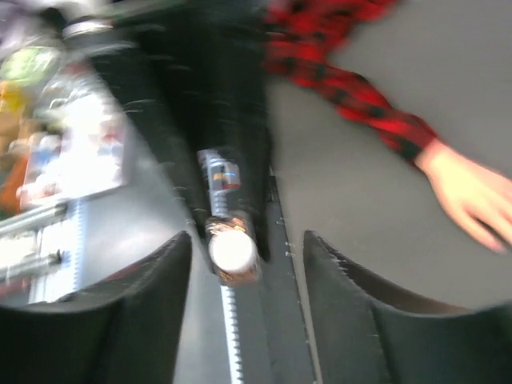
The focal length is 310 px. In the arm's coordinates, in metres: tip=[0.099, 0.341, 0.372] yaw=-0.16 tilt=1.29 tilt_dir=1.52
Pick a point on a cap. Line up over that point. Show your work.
Cap: pixel (232, 252)
Where the gripper would land: (256, 242)
Gap right in the picture ≈ 0.006 m, ignoring height (the point only appears left of the landing spot because of the viewpoint)
Gap up in the picture ≈ -0.015 m
Picture right, in the arm's axes = (cos(yaw), sin(yaw)) = (cos(-0.16), sin(-0.16)) = (0.987, -0.159)
Picture up, in the arm's axes = (-sin(yaw), cos(yaw)) = (0.159, 0.987)
Move = gap right × picture right + gap up × picture up = 0.006 × (0.987, -0.159) + (-0.015) × (0.159, 0.987) = (0.004, -0.016) m
Target = tip + move = (0.099, 0.341) + (0.004, -0.016) = (0.103, 0.325) m
Length of the move = √(0.004² + (-0.016)²) = 0.016 m
Lined up before moving (within 0.02 m)? 0.016 < 0.02, so yes
